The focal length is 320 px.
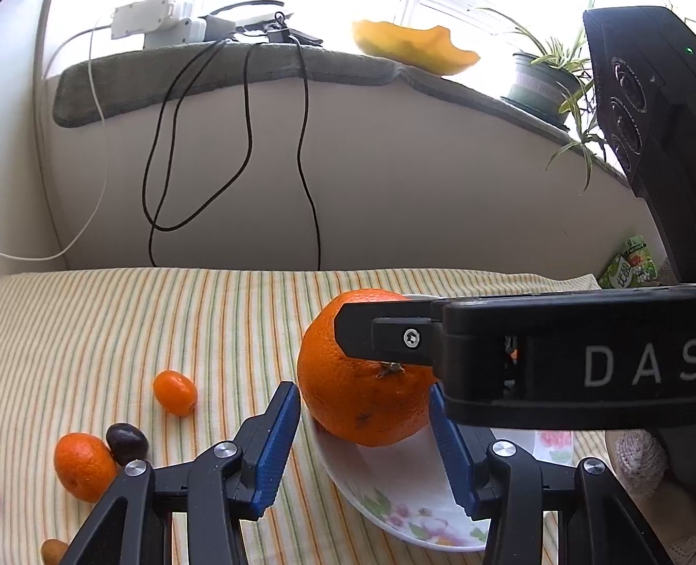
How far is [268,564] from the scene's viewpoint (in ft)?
0.35

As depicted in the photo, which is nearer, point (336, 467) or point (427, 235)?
point (336, 467)

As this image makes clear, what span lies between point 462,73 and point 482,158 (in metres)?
0.13

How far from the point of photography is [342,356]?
11.8 centimetres

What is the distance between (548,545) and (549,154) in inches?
20.57

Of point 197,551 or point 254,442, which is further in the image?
point 254,442

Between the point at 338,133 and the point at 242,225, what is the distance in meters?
0.17

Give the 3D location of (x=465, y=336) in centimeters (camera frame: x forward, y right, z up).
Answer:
(4.4, 1.7, -0.8)

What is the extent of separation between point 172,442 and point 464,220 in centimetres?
47.1

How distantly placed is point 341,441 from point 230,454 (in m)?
0.08

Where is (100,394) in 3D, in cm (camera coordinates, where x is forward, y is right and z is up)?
(15.1, -16.5, -6.8)

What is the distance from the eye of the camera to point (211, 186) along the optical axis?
1.122 ft

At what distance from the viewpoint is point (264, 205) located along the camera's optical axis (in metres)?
0.38

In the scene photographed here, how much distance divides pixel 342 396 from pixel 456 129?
382 mm

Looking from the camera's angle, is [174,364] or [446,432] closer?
[446,432]

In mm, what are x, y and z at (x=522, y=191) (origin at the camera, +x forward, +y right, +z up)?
(452, 283, 155)

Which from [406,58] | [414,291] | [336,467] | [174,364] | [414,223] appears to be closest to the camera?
[336,467]

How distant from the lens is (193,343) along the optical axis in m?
0.20

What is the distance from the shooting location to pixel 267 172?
1.165ft

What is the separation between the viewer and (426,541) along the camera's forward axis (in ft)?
0.34

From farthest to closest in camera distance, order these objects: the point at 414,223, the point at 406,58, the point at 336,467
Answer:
the point at 414,223, the point at 406,58, the point at 336,467

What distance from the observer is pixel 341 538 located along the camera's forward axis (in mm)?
124

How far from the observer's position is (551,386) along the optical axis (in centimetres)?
3.6
